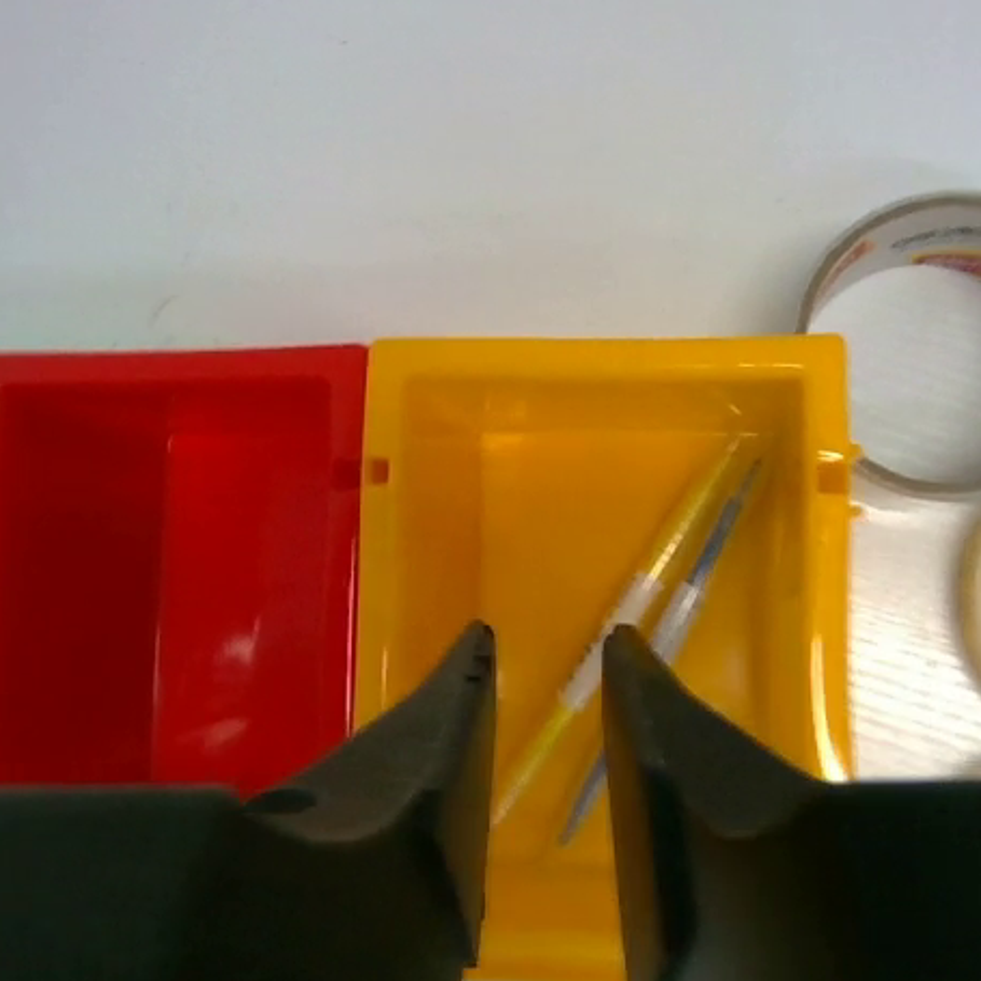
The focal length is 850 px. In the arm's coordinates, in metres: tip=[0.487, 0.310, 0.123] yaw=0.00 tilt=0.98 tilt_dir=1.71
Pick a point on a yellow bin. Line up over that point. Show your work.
Yellow bin: pixel (593, 354)
Going straight down, the gripper lands at: (629, 630)
Error right in the picture ≈ 0.000 m
Error up in the picture ≈ 0.069 m
Picture right, in the arm's axes = (cos(yaw), sin(yaw)) = (cos(0.00), sin(0.00)) = (1.000, 0.000)
Picture up, in the arm's axes = (-sin(yaw), cos(yaw)) = (0.000, 1.000)
Move = error right × picture right + error up × picture up = 0.000 × (1.000, 0.000) + 0.069 × (0.000, 1.000) = (0.000, 0.069) m
New position = tip + move = (0.487, 0.310) + (0.000, 0.069) = (0.487, 0.379) m
Length of the move = √(0.000² + 0.069²) = 0.069 m
Lined up before the move (within 0.02 m)? 0.069 ≥ 0.02, so no
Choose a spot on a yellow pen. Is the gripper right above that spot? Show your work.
Yellow pen: pixel (684, 529)
Going straight down, the gripper lands at: (629, 630)
Error right in the picture ≈ 0.018 m
Error up in the picture ≈ 0.032 m
Picture right, in the arm's axes = (cos(yaw), sin(yaw)) = (cos(0.00), sin(0.00)) = (1.000, 0.000)
Picture up, in the arm's axes = (-sin(yaw), cos(yaw)) = (0.000, 1.000)
Move = error right × picture right + error up × picture up = 0.018 × (1.000, 0.000) + 0.032 × (0.000, 1.000) = (0.018, 0.032) m
New position = tip + move = (0.487, 0.310) + (0.018, 0.032) = (0.505, 0.342) m
Length of the move = √(0.018² + 0.032²) = 0.037 m
Lined up (within 0.02 m)? 0.037 ≥ 0.02, so no
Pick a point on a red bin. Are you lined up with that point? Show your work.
Red bin: pixel (164, 365)
Going straight down, the gripper lands at: (629, 630)
Error right in the picture ≈ -0.119 m
Error up in the picture ≈ 0.073 m
Picture right, in the arm's axes = (cos(yaw), sin(yaw)) = (cos(0.00), sin(0.00)) = (1.000, 0.000)
Picture up, in the arm's axes = (-sin(yaw), cos(yaw)) = (0.000, 1.000)
Move = error right × picture right + error up × picture up = -0.119 × (1.000, 0.000) + 0.073 × (0.000, 1.000) = (-0.119, 0.073) m
New position = tip + move = (0.487, 0.310) + (-0.119, 0.073) = (0.368, 0.383) m
Length of the move = √((-0.119)² + 0.073²) = 0.140 m
Lined up (within 0.02 m)? 0.140 ≥ 0.02, so no
